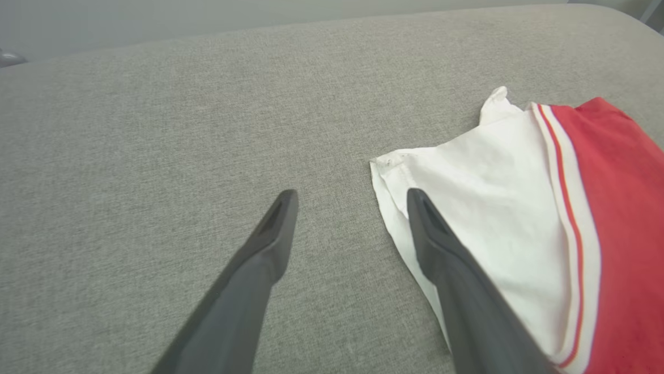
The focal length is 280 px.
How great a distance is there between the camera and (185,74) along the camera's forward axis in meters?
0.242

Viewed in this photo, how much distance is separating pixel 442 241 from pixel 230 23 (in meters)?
0.548

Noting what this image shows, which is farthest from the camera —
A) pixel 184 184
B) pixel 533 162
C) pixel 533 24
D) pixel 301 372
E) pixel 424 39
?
pixel 533 24

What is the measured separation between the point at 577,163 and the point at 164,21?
582mm

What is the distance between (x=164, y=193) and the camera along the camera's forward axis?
17.8 cm

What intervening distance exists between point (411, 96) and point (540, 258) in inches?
6.12

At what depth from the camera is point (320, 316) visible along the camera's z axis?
0.486 feet

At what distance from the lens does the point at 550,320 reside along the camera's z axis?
0.407ft

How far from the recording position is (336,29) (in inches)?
11.88

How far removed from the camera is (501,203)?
0.154m

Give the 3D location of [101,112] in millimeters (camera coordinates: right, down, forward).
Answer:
(-179, -58, 213)

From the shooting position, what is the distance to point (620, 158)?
0.156 m

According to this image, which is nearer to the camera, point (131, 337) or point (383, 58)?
point (131, 337)

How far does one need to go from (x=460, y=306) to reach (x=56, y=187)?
9.40 inches

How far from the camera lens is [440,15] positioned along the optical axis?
0.345 m

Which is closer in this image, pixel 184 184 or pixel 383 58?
pixel 184 184

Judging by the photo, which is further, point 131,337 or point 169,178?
point 169,178

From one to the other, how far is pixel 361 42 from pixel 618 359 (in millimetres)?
300

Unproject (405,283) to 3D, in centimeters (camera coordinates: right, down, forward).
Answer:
(4.2, 5.5, 15.8)

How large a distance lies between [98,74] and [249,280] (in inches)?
11.17

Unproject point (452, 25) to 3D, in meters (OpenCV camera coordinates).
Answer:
(0.147, -0.196, 0.322)

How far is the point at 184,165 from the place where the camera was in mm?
189

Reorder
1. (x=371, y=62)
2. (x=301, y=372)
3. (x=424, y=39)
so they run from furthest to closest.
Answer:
(x=424, y=39) → (x=371, y=62) → (x=301, y=372)
